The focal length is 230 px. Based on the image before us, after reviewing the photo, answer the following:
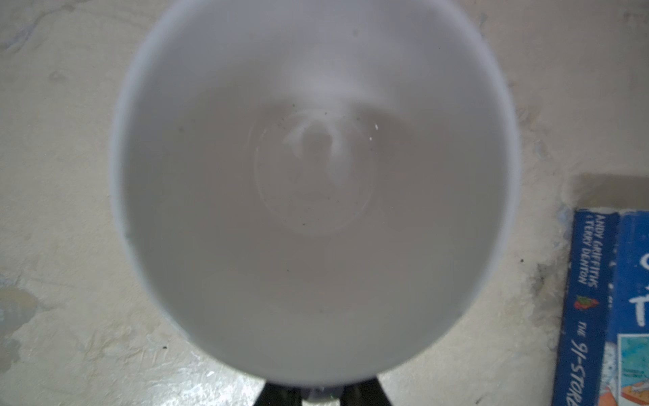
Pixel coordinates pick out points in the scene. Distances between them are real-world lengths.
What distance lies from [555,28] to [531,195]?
0.341ft

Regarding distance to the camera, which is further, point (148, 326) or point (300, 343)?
point (148, 326)

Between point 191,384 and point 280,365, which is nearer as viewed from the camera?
point 280,365

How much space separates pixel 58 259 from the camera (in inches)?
5.27

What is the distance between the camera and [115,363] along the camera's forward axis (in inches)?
5.32

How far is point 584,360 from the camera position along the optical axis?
0.433ft

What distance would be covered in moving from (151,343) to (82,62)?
0.162m

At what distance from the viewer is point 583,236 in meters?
0.141

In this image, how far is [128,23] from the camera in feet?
0.450

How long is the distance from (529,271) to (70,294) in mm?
282

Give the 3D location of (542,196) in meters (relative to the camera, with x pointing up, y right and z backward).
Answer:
(0.002, 0.143, -0.148)

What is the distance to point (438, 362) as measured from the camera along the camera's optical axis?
5.65 inches

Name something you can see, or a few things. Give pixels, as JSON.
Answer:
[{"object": "book", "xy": [593, 281]}]

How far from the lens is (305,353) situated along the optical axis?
0.066 meters

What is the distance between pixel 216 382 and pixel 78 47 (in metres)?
0.205

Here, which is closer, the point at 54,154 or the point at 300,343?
the point at 300,343

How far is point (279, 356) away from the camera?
0.206 ft

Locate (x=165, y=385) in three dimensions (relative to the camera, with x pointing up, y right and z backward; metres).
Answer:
(-0.104, -0.093, -0.136)
